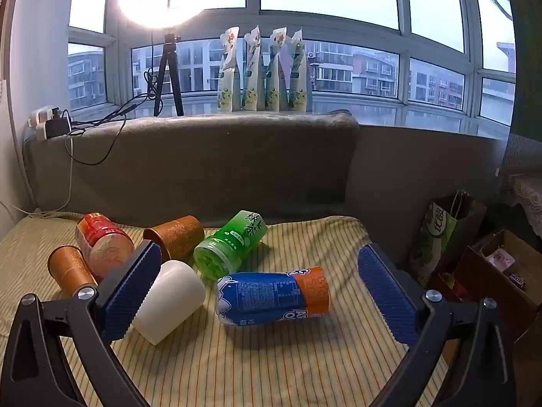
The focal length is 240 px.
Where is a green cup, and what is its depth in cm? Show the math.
Location: (230, 245)
Opposite edges: (219, 229), (244, 261)
Apparent span = sqrt((244 - 219)**2 + (261 - 229)**2) = 41 px
Real span ~ 5.6 cm
Depth = focal length * real span / apparent span = 240 * 5.6 / 41 = 32.8 cm
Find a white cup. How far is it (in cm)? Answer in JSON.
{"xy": [168, 301], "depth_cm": 21.3}
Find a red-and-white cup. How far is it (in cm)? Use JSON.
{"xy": [103, 244], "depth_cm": 26.5}
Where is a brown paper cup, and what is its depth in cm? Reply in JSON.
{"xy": [71, 269], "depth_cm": 22.6}
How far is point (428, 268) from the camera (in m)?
0.48
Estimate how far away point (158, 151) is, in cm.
42.1
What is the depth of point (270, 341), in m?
0.22
